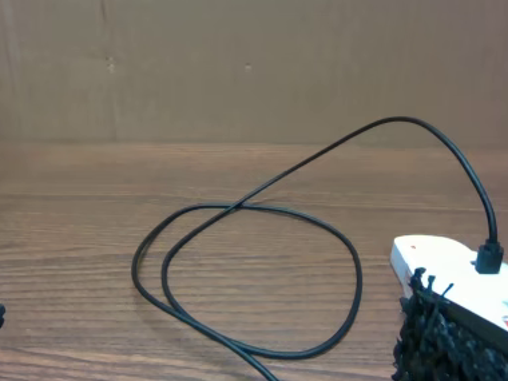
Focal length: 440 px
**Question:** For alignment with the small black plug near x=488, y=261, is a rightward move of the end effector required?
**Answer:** Yep.

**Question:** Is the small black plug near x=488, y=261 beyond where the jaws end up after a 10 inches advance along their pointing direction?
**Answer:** Nope.

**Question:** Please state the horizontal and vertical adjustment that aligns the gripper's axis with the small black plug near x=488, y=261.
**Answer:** Right: 7.6 inches / down: 4.5 inches.

